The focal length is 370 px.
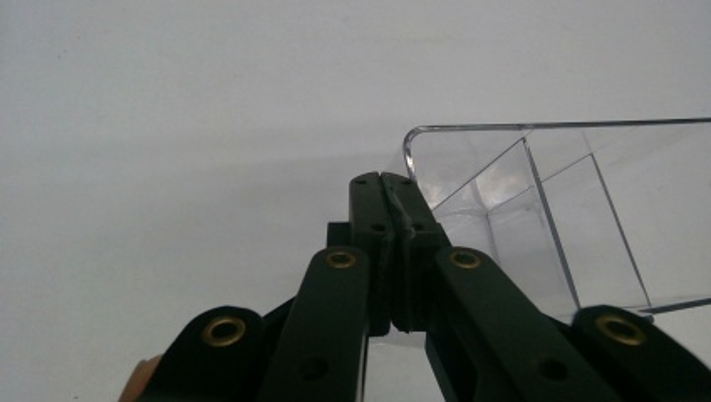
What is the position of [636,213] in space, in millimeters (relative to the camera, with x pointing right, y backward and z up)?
(182, -235, -8)

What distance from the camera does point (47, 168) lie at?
175 millimetres

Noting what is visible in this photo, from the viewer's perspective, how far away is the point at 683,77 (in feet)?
0.939

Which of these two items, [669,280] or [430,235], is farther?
[669,280]

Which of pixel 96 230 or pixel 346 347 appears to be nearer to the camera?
pixel 346 347

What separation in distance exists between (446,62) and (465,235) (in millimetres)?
120

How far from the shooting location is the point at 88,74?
195mm

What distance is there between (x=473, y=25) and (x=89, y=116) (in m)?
0.250

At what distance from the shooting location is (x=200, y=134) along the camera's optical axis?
0.197m

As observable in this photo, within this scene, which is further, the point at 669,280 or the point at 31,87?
the point at 669,280

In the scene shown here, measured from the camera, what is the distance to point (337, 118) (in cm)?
21.7

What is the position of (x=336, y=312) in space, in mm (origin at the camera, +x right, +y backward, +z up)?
(-3, -61, -19)

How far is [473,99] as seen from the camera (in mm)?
241

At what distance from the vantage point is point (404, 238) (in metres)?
0.084

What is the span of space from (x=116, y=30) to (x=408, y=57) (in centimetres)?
17.5

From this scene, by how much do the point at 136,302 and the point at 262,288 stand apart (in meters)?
0.056

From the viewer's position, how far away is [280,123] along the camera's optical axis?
20.9 centimetres

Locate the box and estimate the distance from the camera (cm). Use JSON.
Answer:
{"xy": [587, 208], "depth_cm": 22.9}
